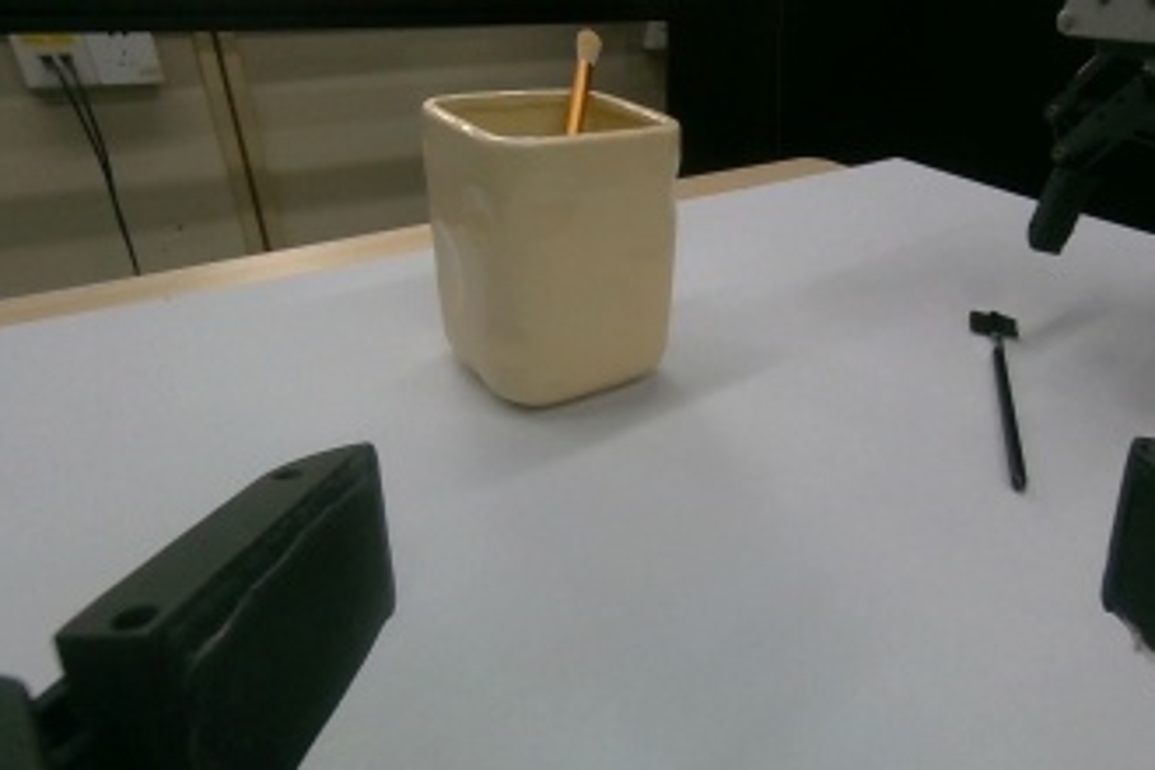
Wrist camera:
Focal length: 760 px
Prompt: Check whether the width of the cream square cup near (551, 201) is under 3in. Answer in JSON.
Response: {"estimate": false}

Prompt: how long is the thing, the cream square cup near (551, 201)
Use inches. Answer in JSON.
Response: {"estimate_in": 5.4}

